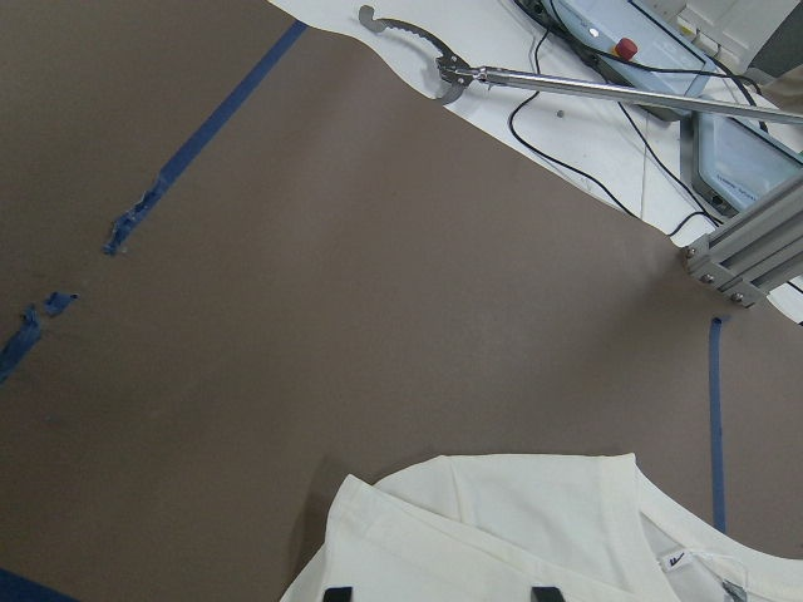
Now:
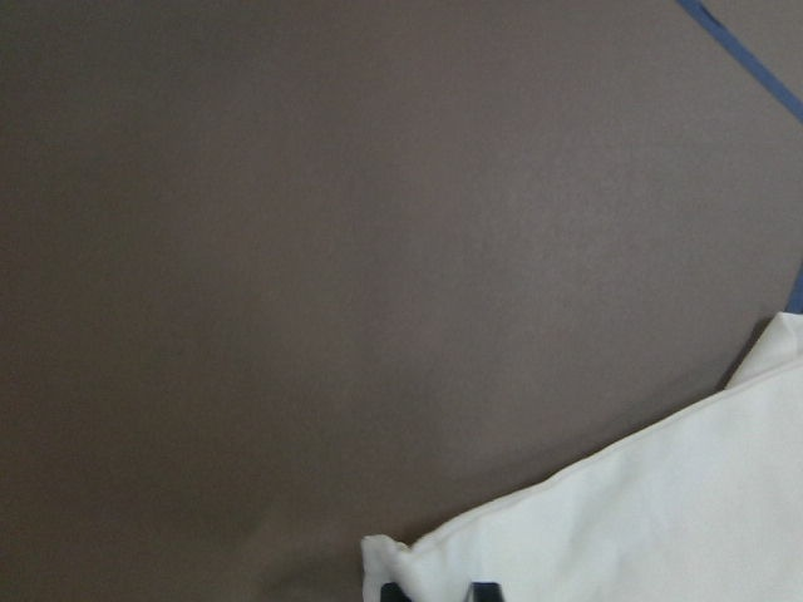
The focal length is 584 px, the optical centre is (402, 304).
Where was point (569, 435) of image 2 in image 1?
out of view
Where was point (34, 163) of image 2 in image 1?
out of view
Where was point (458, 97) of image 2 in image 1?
out of view
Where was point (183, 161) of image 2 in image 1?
out of view
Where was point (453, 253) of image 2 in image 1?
out of view
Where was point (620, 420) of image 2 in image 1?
out of view
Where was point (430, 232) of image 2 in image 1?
out of view
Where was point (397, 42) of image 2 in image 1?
out of view
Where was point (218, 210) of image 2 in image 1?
out of view
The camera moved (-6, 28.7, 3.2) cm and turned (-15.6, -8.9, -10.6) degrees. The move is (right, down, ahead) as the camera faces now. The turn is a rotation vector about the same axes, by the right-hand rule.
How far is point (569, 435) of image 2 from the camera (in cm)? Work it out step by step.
In image 1: out of view, so can't triangulate
Depth: about 19.8 cm
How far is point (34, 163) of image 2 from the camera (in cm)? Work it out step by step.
In image 1: out of view, so can't triangulate
Depth: about 15.9 cm
